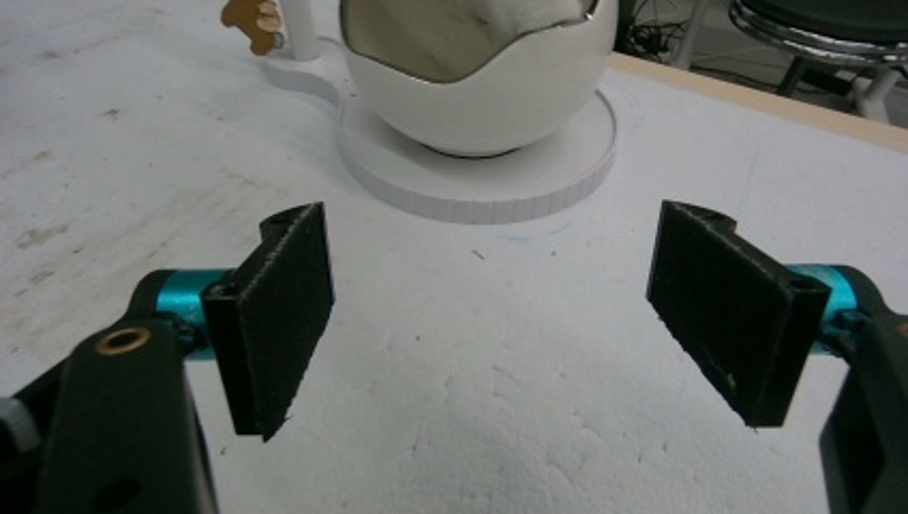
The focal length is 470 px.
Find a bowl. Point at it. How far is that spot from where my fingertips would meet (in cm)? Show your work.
Where the fingertips would meet: pixel (490, 283), depth ≈ 11.2 cm
Bowl: pixel (478, 91), depth ≈ 19.2 cm
Ahead = object depth - fingertip depth = 19.2 - 11.2 = 8.0 cm
Right of the fingertips ≈ 0.2 cm
Down from the fingertips ≈ -7.5 cm
Straight-line distance = √(ahead² + right² + down²) = √(8.0² + 0.2² + (-7.5)²) = 11.0 cm
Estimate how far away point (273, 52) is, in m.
0.335
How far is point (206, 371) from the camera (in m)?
0.178
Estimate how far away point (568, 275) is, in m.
0.213
